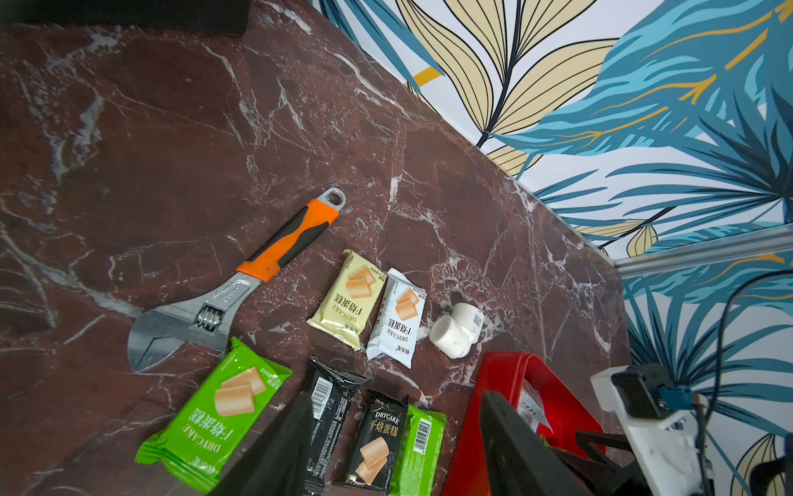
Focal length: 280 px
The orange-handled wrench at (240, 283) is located 6.9 inches from the end effector's fingertips.
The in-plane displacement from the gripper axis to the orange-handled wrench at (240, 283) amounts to 4.8 inches left and 1.4 inches down.
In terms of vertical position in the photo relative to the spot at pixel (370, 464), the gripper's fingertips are further up.
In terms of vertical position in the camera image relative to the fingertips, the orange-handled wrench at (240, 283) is further up.
